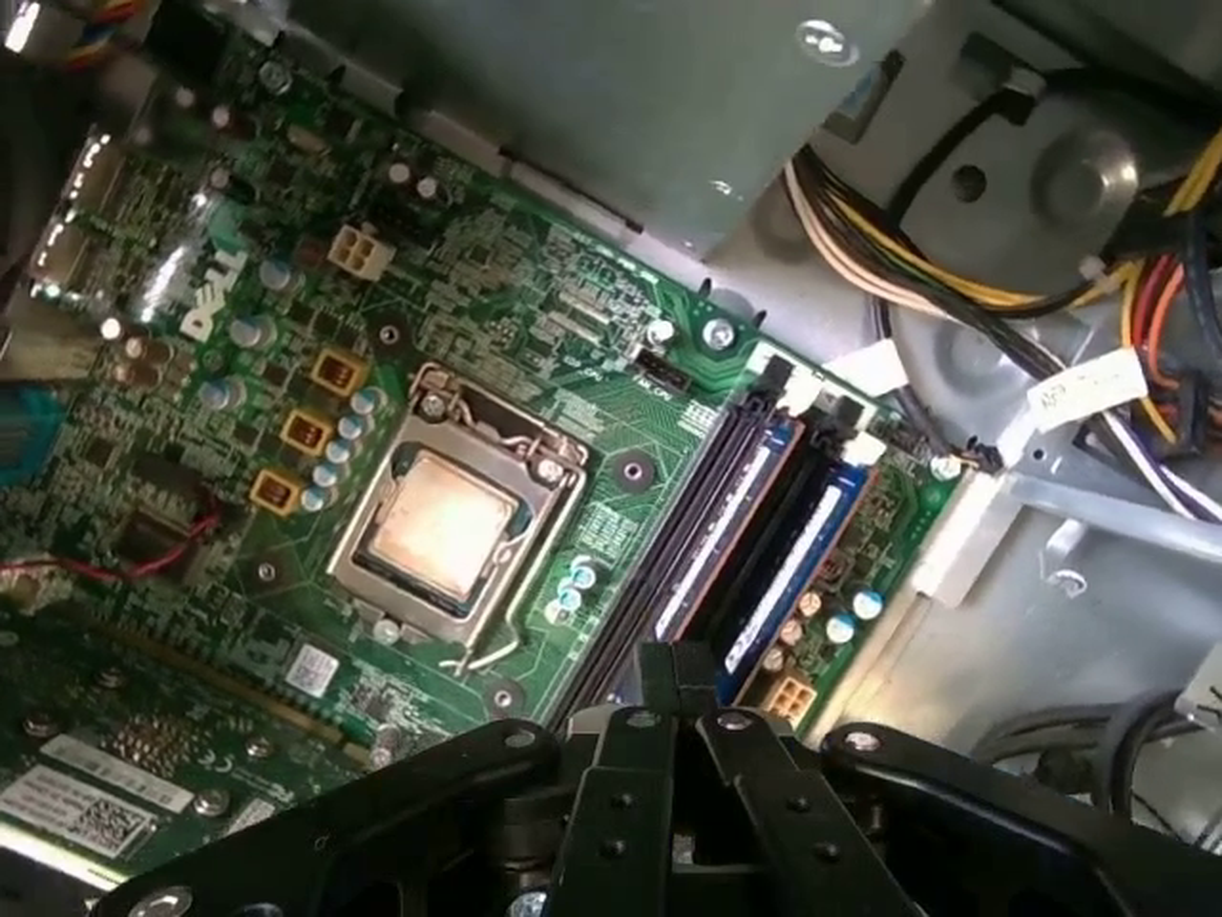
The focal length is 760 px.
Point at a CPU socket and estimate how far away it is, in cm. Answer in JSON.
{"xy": [468, 501], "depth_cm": 20.3}
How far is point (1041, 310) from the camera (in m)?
0.19
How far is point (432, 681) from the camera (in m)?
0.21
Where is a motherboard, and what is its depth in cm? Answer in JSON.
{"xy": [371, 453], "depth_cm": 20.3}
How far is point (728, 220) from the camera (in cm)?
15.2
